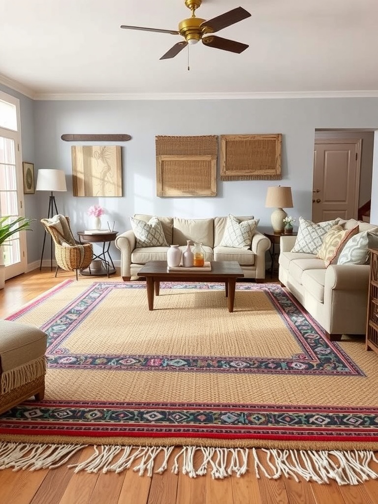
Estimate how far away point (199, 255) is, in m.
4.25
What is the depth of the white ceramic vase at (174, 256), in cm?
422.7
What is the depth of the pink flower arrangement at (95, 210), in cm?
602.0
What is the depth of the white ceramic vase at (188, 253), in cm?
424.2
